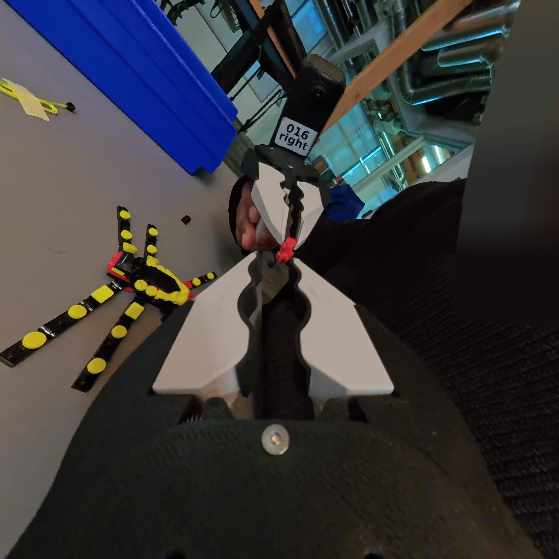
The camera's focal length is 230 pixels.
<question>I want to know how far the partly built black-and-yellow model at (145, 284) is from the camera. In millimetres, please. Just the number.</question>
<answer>168</answer>
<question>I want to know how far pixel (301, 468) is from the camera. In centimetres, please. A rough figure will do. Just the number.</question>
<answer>5</answer>
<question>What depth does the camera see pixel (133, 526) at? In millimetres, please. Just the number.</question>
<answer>39</answer>
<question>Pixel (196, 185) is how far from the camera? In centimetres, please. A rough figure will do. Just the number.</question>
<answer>38</answer>
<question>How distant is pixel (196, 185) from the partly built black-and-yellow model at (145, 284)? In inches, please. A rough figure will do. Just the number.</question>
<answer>10</answer>
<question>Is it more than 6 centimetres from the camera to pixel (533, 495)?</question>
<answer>yep</answer>
